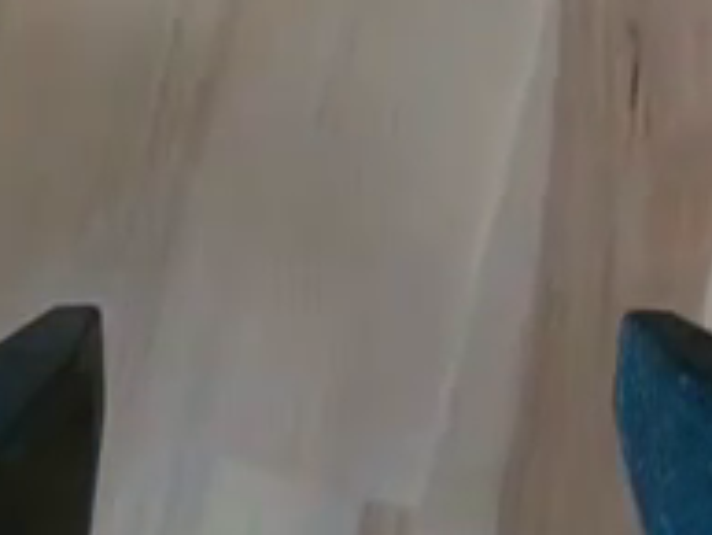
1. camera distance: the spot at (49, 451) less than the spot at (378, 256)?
yes
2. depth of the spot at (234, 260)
25.9 cm
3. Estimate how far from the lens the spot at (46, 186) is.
26.5 cm
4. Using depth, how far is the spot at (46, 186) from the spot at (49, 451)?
19.0 cm
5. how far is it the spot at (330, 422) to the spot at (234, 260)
4.0 cm
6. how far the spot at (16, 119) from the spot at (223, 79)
4.9 cm
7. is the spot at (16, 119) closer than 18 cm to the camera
no
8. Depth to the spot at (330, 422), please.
25.4 cm
